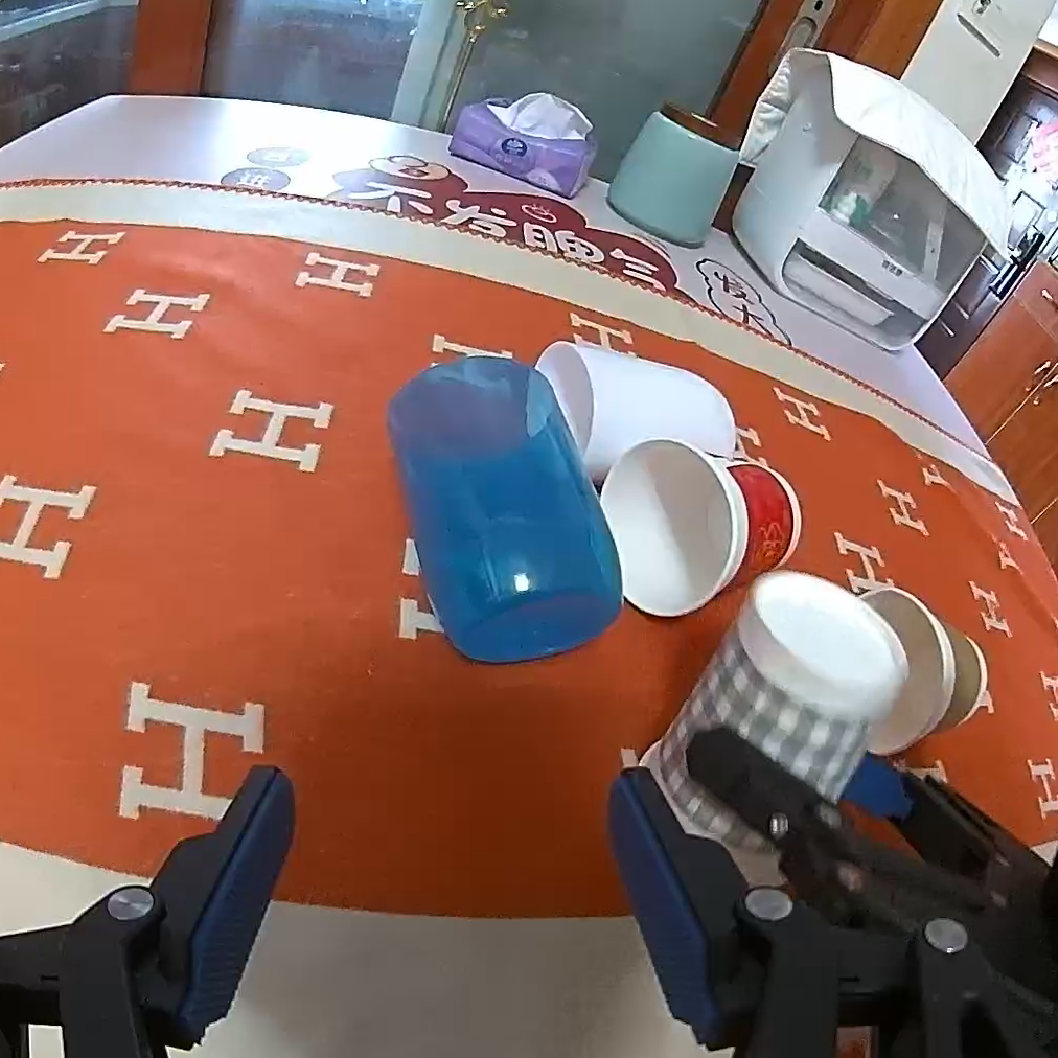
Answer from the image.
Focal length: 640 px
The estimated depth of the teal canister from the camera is 20 in.
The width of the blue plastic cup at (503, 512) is 3 in.
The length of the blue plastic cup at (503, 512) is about 5 in.
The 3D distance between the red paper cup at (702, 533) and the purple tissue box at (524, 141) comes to 20 in.
